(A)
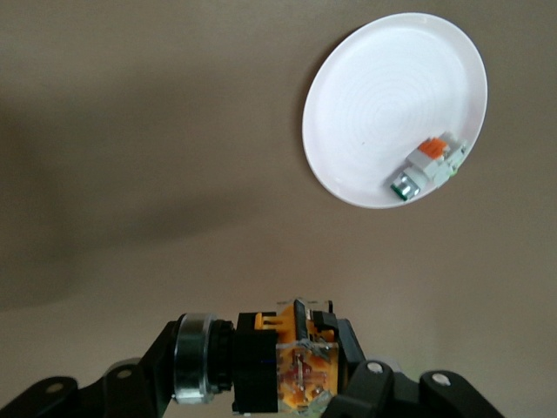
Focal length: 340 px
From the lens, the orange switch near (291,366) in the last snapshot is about 126 millimeters away.
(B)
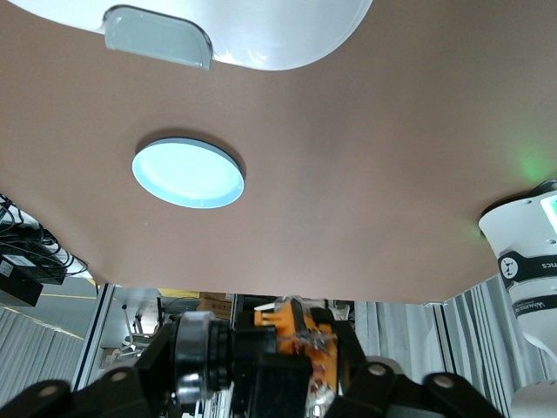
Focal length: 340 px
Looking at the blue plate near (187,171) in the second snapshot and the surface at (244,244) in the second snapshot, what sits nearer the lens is the blue plate near (187,171) in the second snapshot.
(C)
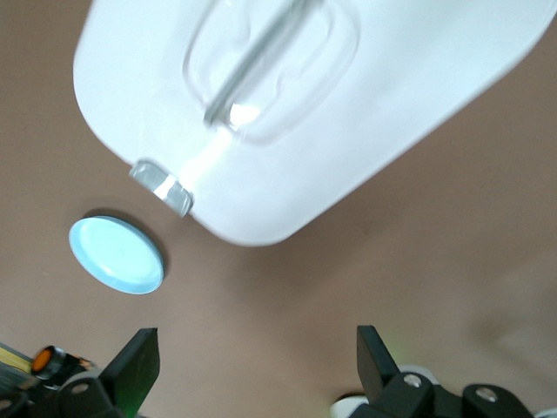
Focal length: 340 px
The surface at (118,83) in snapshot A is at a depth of 294 millimeters.
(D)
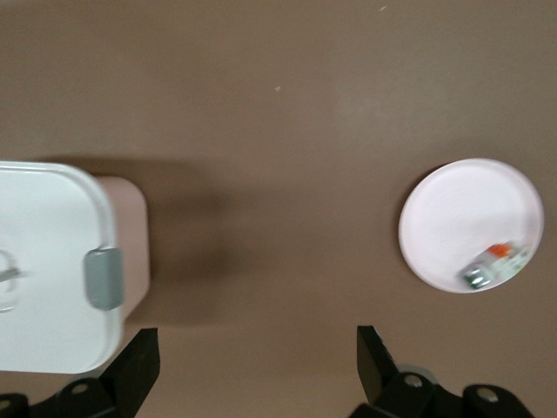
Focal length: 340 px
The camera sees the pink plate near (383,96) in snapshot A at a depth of 328 millimeters.
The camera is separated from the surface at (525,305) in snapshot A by 500 millimeters.
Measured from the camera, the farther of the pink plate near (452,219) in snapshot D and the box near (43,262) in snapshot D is the pink plate.
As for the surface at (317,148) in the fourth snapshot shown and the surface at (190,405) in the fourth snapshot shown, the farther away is the surface at (190,405) in the fourth snapshot shown.
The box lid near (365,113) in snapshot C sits 246 millimeters from the camera.
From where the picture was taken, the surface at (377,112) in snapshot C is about 243 millimeters away.
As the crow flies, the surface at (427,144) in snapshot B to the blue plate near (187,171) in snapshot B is 391 millimeters.
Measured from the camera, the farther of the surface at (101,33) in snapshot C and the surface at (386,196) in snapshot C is the surface at (386,196) in snapshot C.
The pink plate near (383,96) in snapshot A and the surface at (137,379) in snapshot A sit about 313 millimeters from each other.
